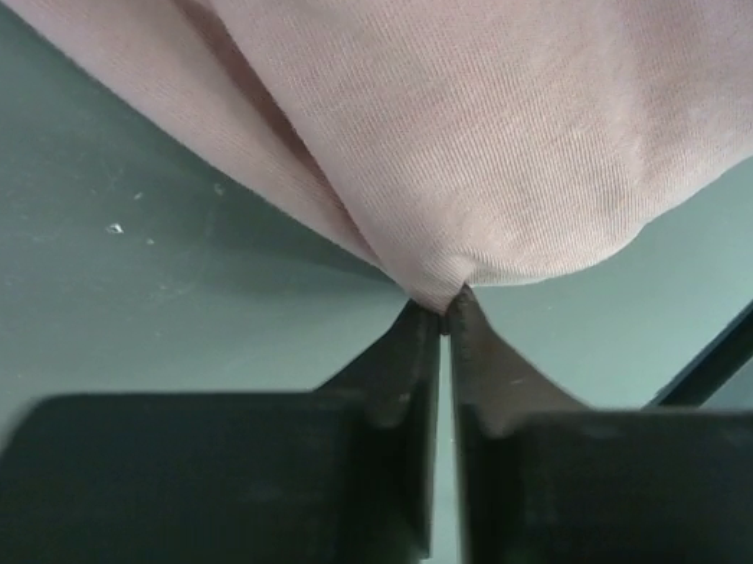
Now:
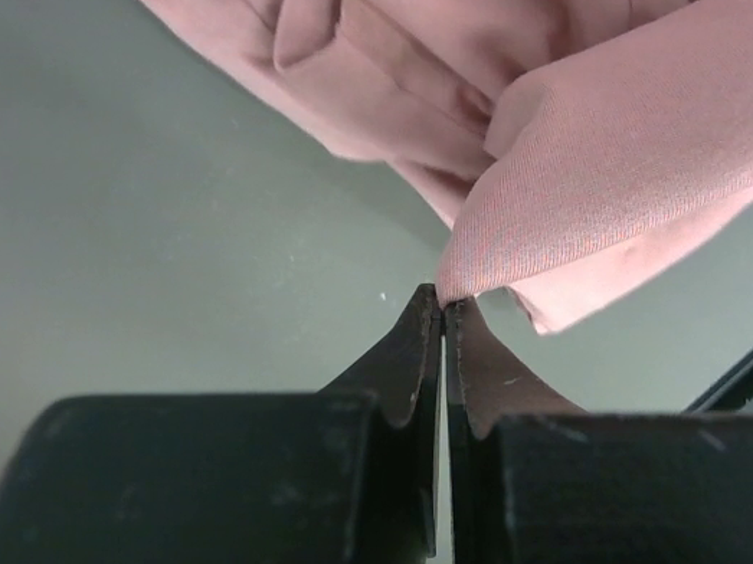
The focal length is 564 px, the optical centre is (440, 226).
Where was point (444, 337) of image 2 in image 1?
on the gripper
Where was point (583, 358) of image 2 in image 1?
[545, 312]
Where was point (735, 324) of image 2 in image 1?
out of view
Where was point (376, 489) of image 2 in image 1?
on the gripper
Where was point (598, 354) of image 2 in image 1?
[568, 302]
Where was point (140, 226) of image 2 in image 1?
out of view
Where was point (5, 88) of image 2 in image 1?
out of view
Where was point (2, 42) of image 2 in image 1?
out of view
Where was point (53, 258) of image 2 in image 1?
out of view
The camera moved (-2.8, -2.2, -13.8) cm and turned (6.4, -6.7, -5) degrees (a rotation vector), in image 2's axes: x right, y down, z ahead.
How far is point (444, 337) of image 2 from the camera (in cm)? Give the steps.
In image 1: it moves with the camera, so can't triangulate
Depth ~ 10.7 cm
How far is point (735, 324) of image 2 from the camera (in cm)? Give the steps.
In image 1: out of view, so can't triangulate
Depth ~ 33.5 cm
